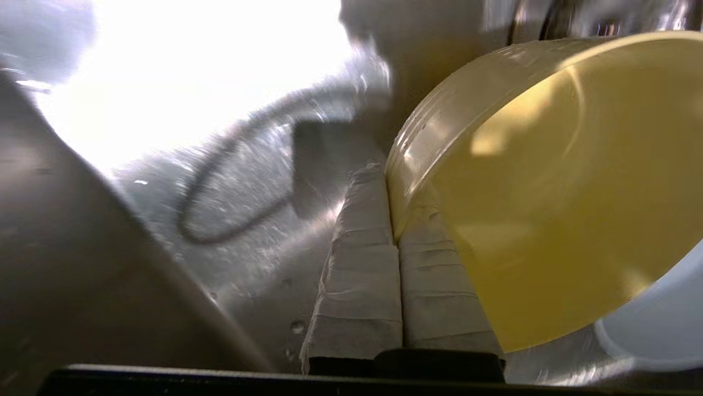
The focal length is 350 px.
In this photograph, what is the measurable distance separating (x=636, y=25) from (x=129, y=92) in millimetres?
248

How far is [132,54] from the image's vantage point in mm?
164

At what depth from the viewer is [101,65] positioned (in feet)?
0.541

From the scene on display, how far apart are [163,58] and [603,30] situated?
21.3cm

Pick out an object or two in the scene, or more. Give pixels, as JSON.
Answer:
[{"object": "pale bowl", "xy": [659, 330]}, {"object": "yellow-green bowl", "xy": [549, 209]}, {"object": "wet sink floor", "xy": [247, 242]}]

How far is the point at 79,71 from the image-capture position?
0.542ft

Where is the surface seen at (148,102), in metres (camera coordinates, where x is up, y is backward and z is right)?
(0.048, -0.173, -0.101)

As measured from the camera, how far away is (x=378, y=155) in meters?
0.216

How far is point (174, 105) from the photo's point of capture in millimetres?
175

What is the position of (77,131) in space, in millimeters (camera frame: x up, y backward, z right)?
(35, -176, -139)

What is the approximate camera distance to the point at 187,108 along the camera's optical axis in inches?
6.92

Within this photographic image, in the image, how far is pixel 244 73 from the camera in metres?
0.171

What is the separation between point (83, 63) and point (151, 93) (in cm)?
3.1

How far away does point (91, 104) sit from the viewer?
17.1cm
